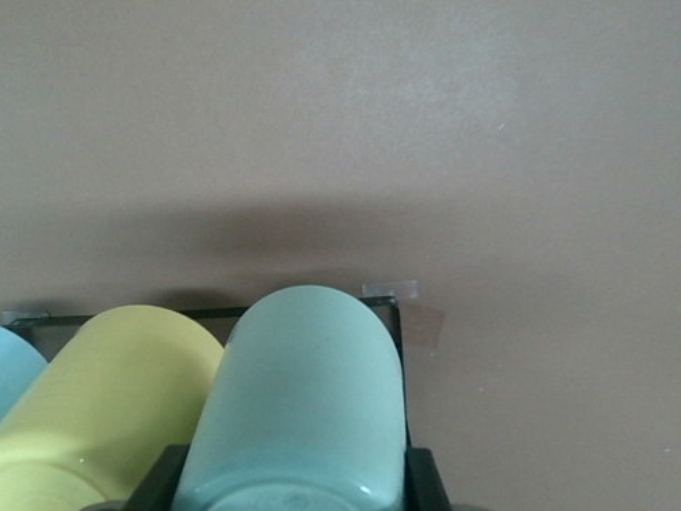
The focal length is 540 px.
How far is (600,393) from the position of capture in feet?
1.011

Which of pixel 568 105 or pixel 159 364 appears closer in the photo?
pixel 159 364

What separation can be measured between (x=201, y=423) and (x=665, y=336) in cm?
27.3

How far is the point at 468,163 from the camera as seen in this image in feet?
0.930

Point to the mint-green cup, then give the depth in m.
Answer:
[292, 448], 0.120 m

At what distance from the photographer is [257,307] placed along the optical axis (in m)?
0.200

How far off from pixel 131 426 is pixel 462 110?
21.5cm

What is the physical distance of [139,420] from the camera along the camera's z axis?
0.164 meters

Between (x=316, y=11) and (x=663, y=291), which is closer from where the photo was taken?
(x=316, y=11)

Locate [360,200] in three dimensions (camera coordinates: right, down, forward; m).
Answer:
(0.011, -0.029, 0.288)

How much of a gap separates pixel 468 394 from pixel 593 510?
11.4 cm

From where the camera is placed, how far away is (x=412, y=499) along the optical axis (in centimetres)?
12.7

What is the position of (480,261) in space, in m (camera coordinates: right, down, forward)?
(0.077, 0.003, 0.294)

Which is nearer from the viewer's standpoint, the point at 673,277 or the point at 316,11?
the point at 316,11

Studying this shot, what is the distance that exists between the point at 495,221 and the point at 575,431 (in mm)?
138

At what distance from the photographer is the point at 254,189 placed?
288 millimetres

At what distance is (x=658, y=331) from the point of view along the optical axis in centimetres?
30.0

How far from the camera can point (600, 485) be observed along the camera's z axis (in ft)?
1.051
